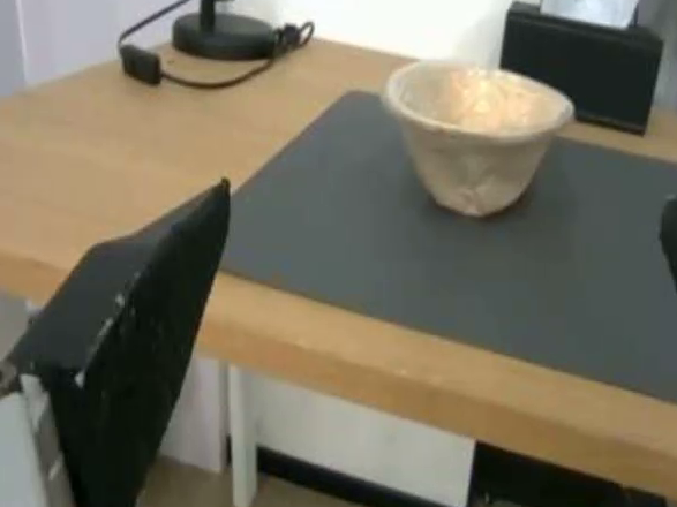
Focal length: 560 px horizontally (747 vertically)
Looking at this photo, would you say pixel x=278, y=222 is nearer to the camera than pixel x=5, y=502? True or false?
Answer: False.
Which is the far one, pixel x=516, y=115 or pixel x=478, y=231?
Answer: Pixel x=516, y=115.
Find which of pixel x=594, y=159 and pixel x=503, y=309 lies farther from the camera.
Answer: Pixel x=594, y=159.
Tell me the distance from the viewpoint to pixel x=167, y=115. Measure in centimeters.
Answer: 57.8 centimetres.
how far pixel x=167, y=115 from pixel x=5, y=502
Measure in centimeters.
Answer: 54.2 centimetres.
